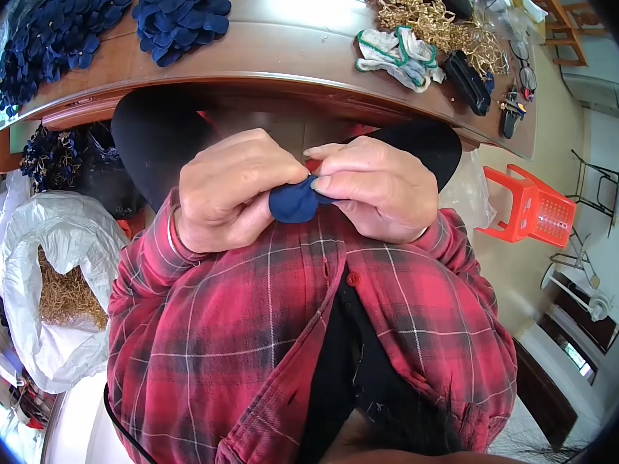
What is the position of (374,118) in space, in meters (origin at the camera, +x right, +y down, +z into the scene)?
(0.164, -0.277, 0.524)

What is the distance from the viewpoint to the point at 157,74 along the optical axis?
0.20 meters

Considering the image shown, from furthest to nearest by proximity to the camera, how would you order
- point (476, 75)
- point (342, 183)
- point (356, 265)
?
point (476, 75)
point (356, 265)
point (342, 183)

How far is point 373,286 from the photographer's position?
0.17m

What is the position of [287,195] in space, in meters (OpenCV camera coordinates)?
(-0.014, -0.023, 0.153)

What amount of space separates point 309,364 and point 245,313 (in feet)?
0.18

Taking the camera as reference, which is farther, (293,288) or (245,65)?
(245,65)

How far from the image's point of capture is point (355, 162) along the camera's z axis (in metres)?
0.14

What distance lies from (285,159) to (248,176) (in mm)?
27

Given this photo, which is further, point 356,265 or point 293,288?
point 356,265

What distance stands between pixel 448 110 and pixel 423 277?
0.957 ft

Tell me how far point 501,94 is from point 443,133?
0.588 ft

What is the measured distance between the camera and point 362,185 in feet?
0.43

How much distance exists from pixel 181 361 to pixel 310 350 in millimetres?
94

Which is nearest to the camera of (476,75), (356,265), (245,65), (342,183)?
(342,183)

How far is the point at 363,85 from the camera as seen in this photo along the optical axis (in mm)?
268

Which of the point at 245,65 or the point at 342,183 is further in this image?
the point at 245,65

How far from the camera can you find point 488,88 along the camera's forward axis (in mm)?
279

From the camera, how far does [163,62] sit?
18.7cm

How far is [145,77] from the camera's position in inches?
7.51

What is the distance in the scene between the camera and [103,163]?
0.51 metres

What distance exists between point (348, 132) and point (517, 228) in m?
0.94

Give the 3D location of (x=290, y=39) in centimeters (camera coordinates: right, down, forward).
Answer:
(-2.0, -23.2, 21.8)
